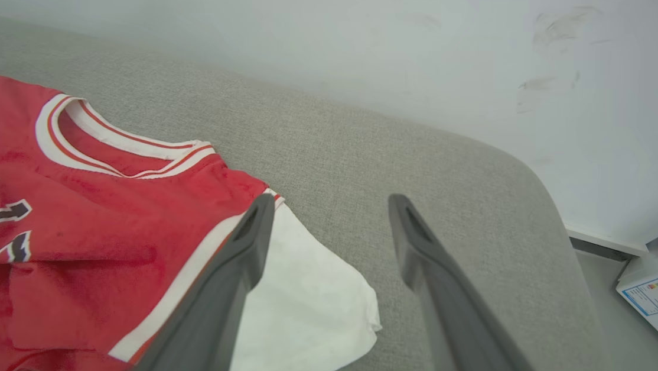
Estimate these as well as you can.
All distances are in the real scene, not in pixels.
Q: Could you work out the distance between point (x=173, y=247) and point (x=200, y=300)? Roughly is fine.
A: Approximately 129 millimeters.
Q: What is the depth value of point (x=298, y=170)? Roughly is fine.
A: Looks like 274 millimeters.
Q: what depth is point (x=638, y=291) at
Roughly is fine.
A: Point (x=638, y=291) sits about 636 millimeters away.
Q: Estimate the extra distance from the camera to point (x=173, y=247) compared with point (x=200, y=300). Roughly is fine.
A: 110 millimeters behind.
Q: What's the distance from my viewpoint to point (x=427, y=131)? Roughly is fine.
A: I'd estimate 374 millimeters.
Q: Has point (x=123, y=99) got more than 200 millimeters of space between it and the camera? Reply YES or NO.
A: YES
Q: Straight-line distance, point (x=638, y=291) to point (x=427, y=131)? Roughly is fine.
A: I'd say 724 millimeters.
